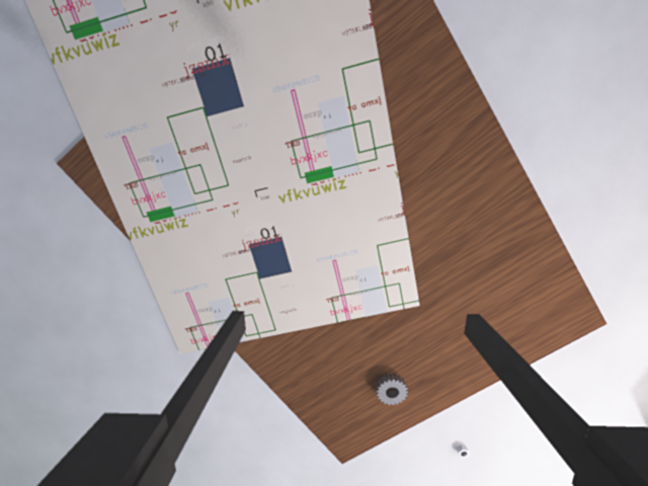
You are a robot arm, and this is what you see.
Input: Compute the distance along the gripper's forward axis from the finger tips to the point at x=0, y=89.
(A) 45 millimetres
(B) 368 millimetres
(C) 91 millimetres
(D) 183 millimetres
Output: C
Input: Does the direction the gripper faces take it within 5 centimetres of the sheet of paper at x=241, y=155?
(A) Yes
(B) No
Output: B
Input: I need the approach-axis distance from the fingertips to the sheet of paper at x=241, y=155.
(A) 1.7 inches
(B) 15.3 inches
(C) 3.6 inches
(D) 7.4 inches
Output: C
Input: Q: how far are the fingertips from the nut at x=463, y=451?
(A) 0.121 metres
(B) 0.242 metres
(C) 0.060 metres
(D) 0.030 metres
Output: B
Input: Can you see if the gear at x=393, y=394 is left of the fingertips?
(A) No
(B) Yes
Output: A
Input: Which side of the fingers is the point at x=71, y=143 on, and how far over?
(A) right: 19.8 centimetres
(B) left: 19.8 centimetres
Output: B
